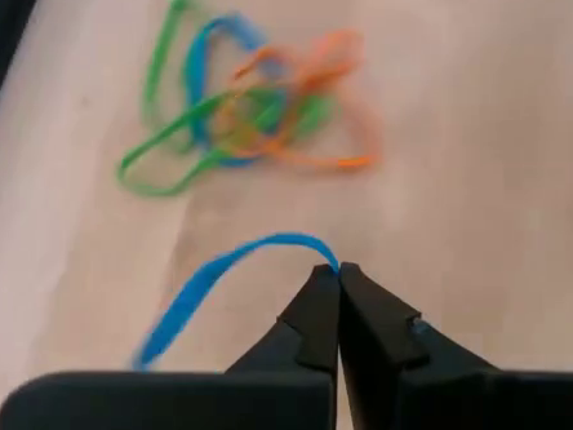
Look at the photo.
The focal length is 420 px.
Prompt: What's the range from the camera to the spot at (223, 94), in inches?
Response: 7.1 inches

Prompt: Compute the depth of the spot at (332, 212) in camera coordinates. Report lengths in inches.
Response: 7.0 inches

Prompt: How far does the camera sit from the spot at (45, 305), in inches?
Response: 7.4 inches

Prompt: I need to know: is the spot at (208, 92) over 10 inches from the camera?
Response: No

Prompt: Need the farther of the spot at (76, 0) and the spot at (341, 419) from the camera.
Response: The spot at (76, 0)

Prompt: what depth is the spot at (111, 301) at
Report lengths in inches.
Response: 7.2 inches

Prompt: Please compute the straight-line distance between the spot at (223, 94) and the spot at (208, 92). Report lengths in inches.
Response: 0.5 inches

